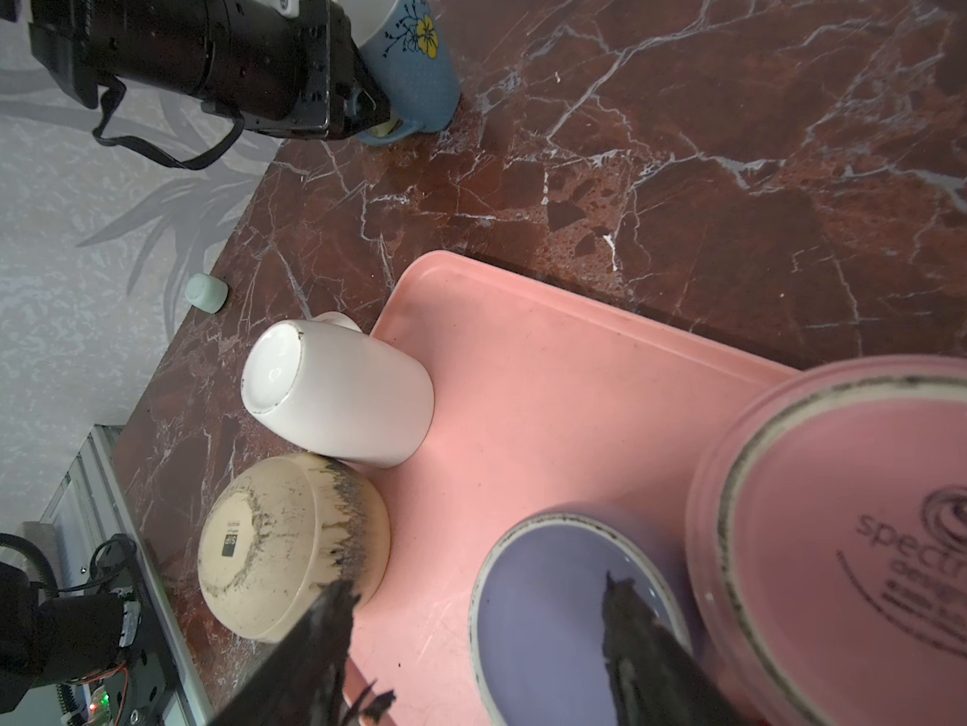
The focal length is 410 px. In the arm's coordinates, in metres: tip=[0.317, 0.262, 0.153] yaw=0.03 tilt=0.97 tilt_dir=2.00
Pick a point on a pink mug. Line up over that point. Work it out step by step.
Pink mug: at (886, 534)
Where the gripper would land: (556, 584)
Error right in the picture: about 0.082 m
Error up in the picture: about 0.013 m
Picture right, in the arm's axes = (cos(yaw), sin(yaw)) = (cos(0.03), sin(0.03)) = (1.000, 0.030)
Picture up, in the arm's axes = (-sin(yaw), cos(yaw)) = (-0.030, 1.000)
Move = error right * picture right + error up * picture up = 0.082 * (1.000, 0.030) + 0.013 * (-0.030, 1.000) = (0.082, 0.015) m
Goal = tip + move = (0.317, 0.262) + (0.082, 0.015) = (0.399, 0.277) m
Length of the move = sqrt(0.082^2 + 0.015^2) = 0.083 m
Lined up to begin with (within 0.02 m)? 0.083 >= 0.02, so no
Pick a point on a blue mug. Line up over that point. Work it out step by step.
Blue mug: at (415, 68)
Where the gripper would land: (556, 584)
Error right in the picture: about -0.096 m
Error up in the picture: about 0.343 m
Picture right, in the arm's axes = (cos(yaw), sin(yaw)) = (cos(0.03), sin(0.03)) = (1.000, 0.030)
Picture up, in the arm's axes = (-sin(yaw), cos(yaw)) = (-0.030, 1.000)
Move = error right * picture right + error up * picture up = -0.096 * (1.000, 0.030) + 0.343 * (-0.030, 1.000) = (-0.106, 0.340) m
Goal = tip + move = (0.317, 0.262) + (-0.106, 0.340) = (0.211, 0.602) m
Length of the move = sqrt((-0.106)^2 + 0.340^2) = 0.356 m
Lined up to begin with (within 0.02 m)? 0.356 >= 0.02, so no
